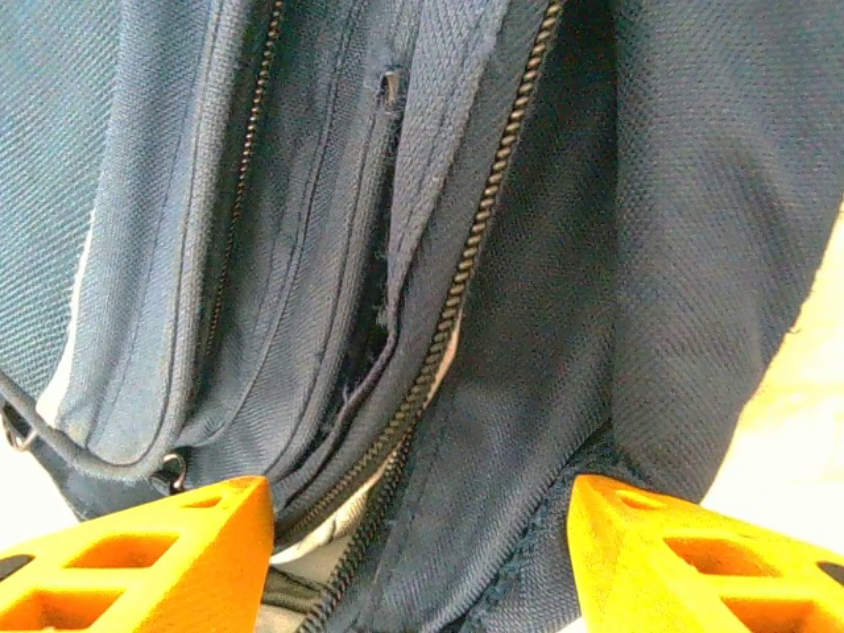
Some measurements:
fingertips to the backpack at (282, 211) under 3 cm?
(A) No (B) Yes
A
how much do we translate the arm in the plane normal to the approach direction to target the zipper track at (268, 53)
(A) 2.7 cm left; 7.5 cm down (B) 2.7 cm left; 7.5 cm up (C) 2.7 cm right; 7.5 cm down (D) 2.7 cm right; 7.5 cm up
B
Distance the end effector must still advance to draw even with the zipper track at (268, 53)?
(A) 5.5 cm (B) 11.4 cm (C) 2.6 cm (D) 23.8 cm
C
